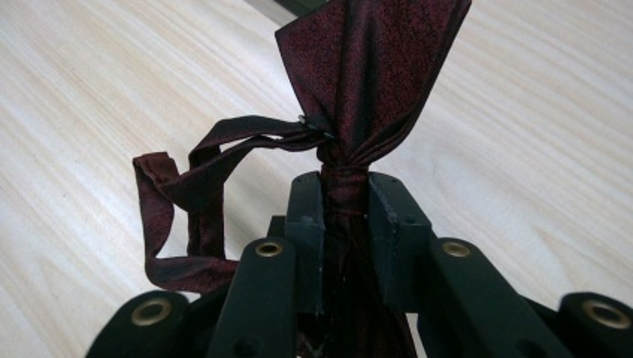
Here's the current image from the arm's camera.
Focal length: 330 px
Q: Can you estimate how far the knot seen at (344, 179) is from pixel (593, 205)? A rough figure will do.
A: ~177 millimetres
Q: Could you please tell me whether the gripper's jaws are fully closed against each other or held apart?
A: Held apart, around the fabric
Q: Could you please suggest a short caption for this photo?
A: Robot gripper holding dark red fabric
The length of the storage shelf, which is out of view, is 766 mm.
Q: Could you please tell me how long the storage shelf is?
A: The storage shelf is 766 mm long.
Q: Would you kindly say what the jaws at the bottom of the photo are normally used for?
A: Gripping and holding objects
